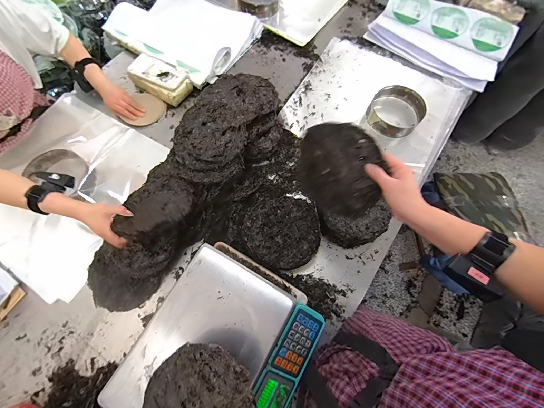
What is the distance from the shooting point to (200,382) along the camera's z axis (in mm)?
354

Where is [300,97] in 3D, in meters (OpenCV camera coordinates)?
(0.103, -0.381, 0.873)

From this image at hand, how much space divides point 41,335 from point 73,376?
138 mm

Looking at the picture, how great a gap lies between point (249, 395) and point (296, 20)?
1.316m

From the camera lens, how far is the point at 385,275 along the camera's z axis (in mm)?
1383

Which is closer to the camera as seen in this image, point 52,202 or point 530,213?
point 52,202

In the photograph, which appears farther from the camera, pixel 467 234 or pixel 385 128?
pixel 385 128

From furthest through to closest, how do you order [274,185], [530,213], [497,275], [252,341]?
[530,213]
[274,185]
[252,341]
[497,275]

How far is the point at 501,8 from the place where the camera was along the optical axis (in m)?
0.989

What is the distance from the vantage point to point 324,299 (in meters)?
0.643

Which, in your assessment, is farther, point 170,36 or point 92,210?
point 170,36

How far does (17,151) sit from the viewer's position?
0.811 metres

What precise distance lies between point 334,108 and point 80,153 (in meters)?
0.831

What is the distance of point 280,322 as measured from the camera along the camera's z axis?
48.1cm

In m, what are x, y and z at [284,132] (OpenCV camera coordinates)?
(0.043, -0.239, 0.813)

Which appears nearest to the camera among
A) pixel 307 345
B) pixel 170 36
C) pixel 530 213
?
pixel 307 345

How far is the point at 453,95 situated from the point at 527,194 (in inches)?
51.25

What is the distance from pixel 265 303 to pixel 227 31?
98.3cm

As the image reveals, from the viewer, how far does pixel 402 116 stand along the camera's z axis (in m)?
0.895

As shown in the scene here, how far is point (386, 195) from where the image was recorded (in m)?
0.416

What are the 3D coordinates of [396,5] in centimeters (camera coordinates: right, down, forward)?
(50.6, -80.4, 98.8)

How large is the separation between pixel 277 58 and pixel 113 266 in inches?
35.61

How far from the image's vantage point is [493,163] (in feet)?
5.544
